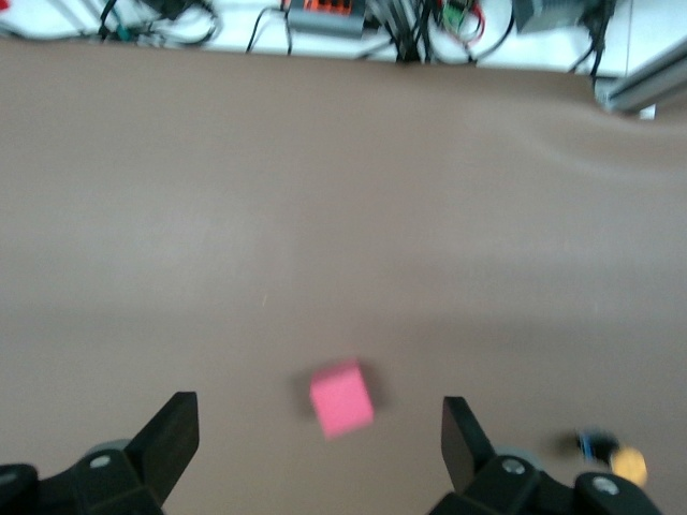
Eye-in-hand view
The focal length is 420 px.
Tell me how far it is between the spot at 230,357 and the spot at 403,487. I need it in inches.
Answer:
11.2 inches
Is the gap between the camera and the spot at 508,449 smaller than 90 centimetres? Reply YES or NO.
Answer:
YES
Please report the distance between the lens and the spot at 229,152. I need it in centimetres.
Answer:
53.0 centimetres
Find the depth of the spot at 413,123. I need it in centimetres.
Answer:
53.4 centimetres
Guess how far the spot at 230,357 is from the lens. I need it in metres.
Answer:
0.536 metres
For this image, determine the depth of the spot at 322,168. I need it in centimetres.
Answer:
53.3 centimetres
